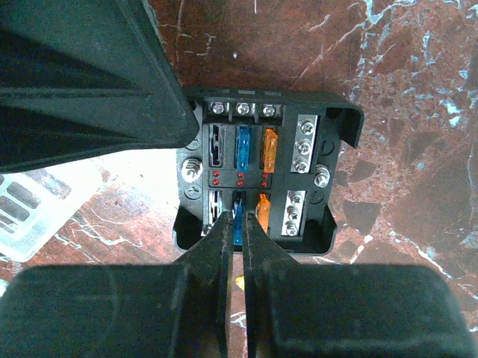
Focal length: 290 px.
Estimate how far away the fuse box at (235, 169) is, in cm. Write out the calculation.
Actual size: about 8.3 cm
Opposite edges: (176, 167), (334, 174)
Size in pixels = sqrt((334 - 176)^2 + (174 - 167)^2) = 158 px
Distance = focal length * actual size / size in pixels = 290 * 8.3 / 158 = 15.2 cm
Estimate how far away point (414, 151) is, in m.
0.169
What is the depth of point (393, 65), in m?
0.148
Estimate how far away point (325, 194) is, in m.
0.159
